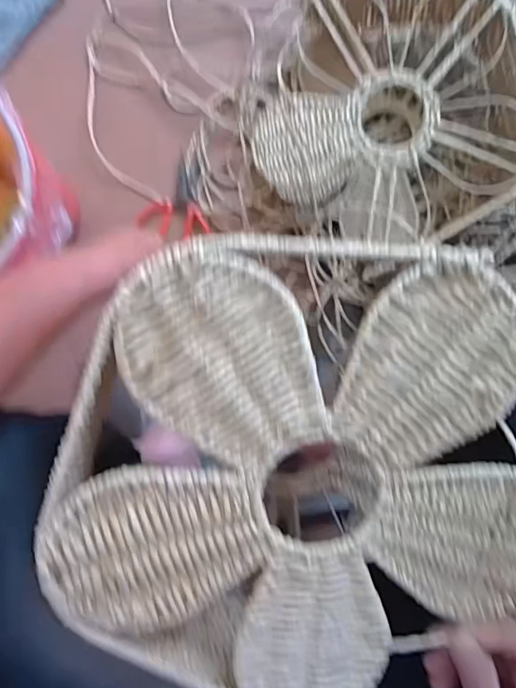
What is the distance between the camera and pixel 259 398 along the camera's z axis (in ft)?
1.027

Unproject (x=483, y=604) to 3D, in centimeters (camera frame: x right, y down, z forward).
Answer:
(16.2, 18.6, 35.4)

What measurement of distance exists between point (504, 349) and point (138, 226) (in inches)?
22.38

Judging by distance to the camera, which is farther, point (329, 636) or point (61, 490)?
point (329, 636)

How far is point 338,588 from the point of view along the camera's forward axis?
34.5cm

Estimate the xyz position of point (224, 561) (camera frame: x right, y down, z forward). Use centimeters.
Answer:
(-2.2, 14.5, 33.3)

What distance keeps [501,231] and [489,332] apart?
47.2 centimetres

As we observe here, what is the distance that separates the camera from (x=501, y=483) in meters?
0.333

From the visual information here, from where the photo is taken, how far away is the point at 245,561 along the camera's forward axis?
13.16 inches

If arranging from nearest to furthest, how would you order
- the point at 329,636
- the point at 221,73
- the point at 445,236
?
1. the point at 329,636
2. the point at 445,236
3. the point at 221,73

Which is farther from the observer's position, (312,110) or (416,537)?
(312,110)

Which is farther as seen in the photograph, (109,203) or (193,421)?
(109,203)

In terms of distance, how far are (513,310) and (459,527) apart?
153 millimetres

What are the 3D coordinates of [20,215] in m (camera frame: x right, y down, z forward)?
(-0.240, -0.130, 0.500)

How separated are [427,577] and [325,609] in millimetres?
75

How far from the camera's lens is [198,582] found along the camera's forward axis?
0.334m

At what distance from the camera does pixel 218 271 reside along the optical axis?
0.968 feet

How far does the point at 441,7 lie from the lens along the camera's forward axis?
0.625m

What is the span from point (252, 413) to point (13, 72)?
68.1cm

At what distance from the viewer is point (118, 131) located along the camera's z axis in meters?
0.738

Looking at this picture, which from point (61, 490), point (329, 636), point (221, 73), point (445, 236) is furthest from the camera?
point (221, 73)

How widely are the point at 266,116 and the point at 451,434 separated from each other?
47.7 cm

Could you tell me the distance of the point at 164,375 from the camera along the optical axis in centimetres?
30.7
